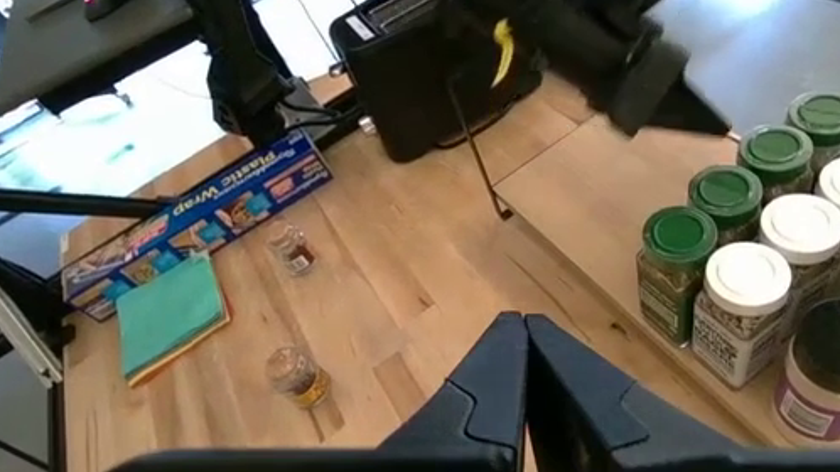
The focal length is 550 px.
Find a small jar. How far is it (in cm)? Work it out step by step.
Location: (775, 147)
Edge pixels: (750, 169), (811, 151)
Span in pixels = sqrt((811 - 750)^2 + (169 - 151)^2) = 64 px
Real span: about 3.9 cm
Depth = focal length * real span / span in pixels = 550 * 3.9 / 64 = 33.5 cm
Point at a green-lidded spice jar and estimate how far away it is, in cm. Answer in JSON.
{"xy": [726, 186], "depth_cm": 35.4}
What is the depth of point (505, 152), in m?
0.665
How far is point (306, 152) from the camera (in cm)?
69.1
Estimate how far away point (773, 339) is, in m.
0.348
